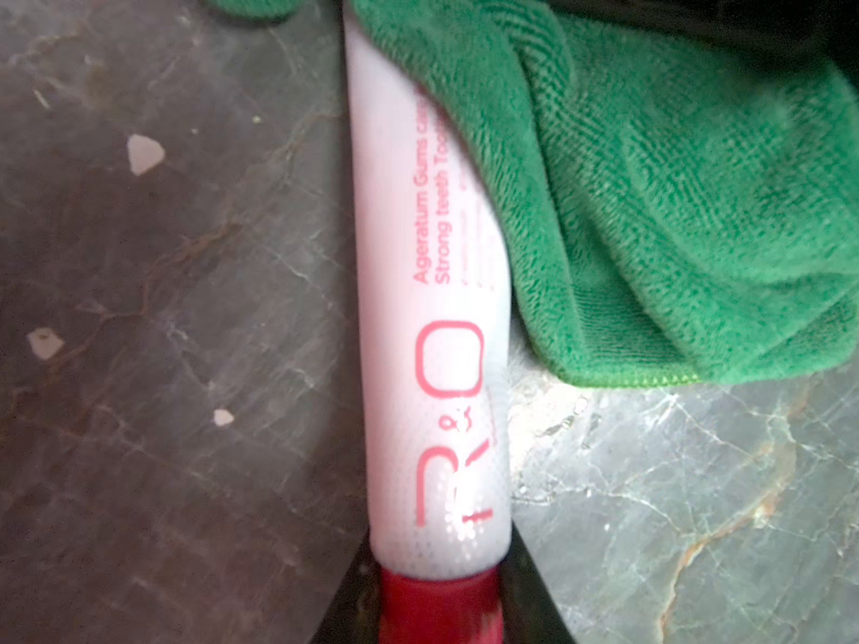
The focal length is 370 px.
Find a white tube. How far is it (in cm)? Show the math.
Location: (431, 251)
Edges: (424, 94), (447, 579)
Apparent span = sqrt((447 - 424)**2 + (579 - 94)**2) = 486 px
Physical span ~ 8.9 cm
Depth = focal length * physical span / apparent span = 370 * 8.9 / 486 = 6.8 cm
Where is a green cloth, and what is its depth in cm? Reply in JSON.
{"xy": [711, 200], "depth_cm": 8.0}
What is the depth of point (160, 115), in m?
0.09
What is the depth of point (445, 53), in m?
0.08
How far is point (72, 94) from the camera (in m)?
0.09
